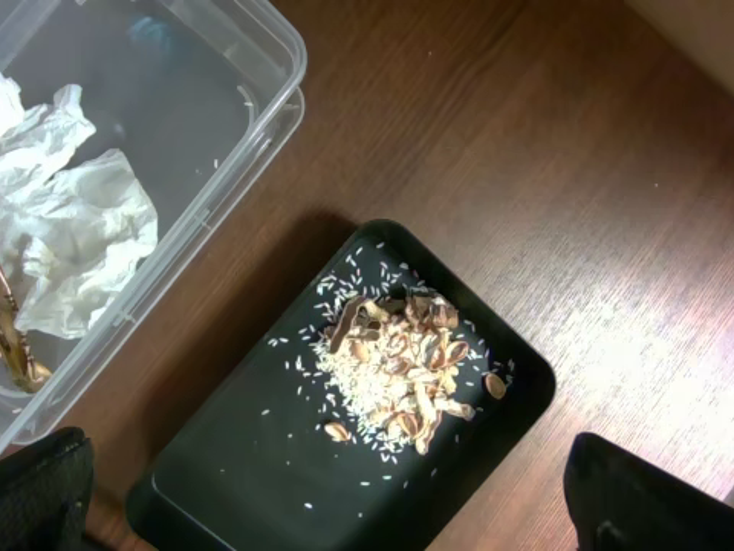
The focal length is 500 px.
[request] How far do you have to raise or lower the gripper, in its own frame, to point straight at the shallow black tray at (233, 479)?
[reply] 8.7in down in the tool frame.
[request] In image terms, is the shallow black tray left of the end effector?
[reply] Yes.
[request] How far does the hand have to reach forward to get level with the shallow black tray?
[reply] 7.8in more.
